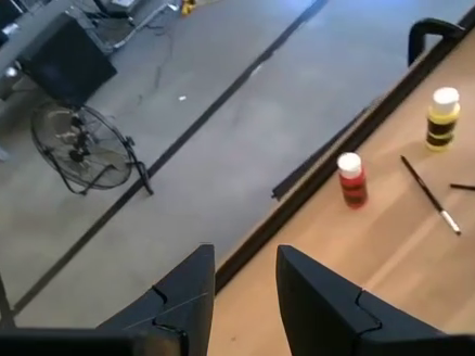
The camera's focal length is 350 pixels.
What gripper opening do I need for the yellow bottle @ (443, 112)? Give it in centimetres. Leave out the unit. 3
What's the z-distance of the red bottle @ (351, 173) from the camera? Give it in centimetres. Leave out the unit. 45
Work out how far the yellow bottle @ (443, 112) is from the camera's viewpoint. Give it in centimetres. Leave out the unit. 45
